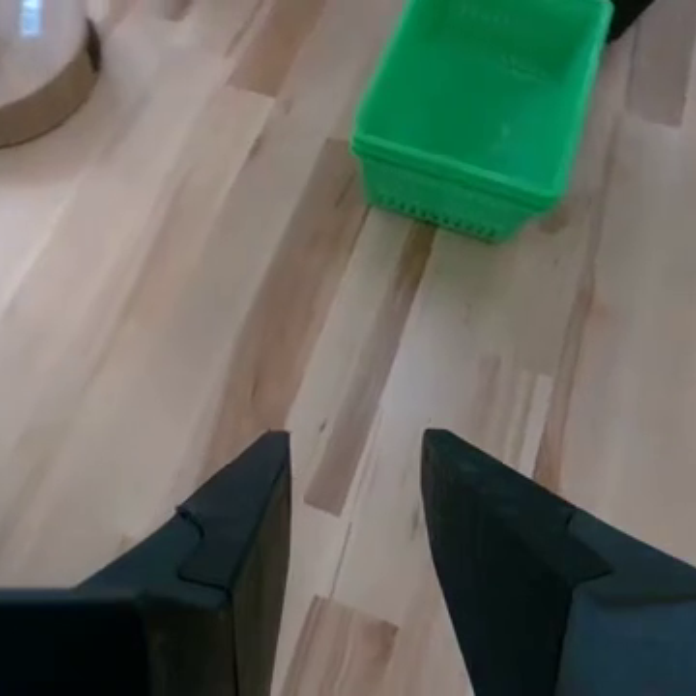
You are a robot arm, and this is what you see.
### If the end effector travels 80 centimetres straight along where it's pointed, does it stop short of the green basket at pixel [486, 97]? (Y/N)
N

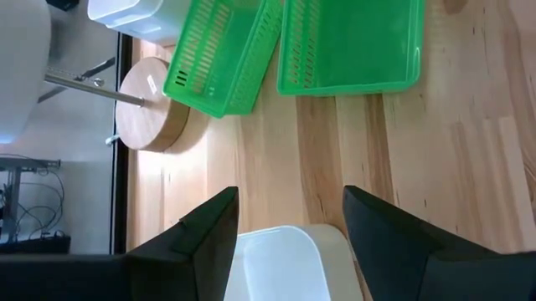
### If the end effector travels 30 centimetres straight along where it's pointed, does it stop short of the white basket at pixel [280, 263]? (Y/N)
N

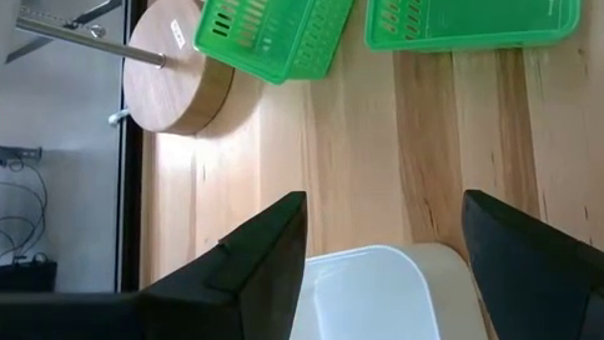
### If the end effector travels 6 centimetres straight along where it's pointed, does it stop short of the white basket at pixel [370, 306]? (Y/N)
Y

